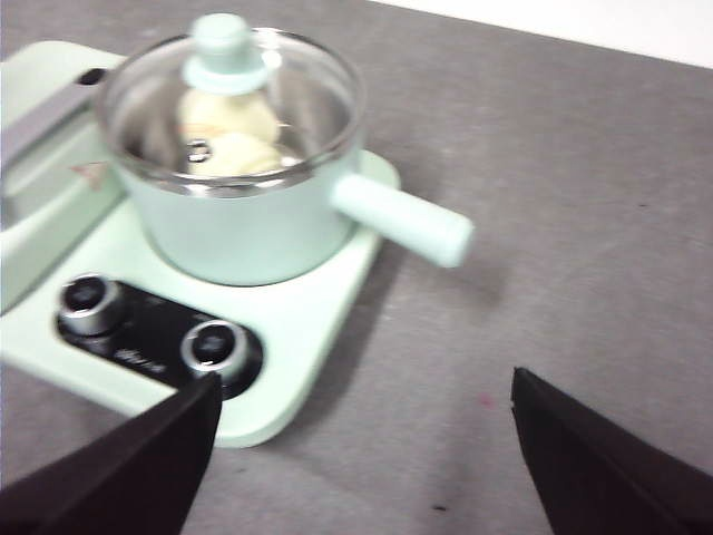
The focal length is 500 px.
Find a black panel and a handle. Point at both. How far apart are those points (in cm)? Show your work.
Black panel: at (146, 336), depth ≈ 29.9 cm
Handle: at (401, 219), depth ≈ 28.2 cm
Difference in the image plane ≈ 16.5 cm
Depth difference = 29.9 - 28.2 = 1.7 cm
Distance = √(difference in the image plane² + depth difference²) = √(16.5² + 1.7²) = 16.6 cm
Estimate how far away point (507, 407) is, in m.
0.34
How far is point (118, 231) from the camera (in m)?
0.35
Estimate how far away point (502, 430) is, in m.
0.33
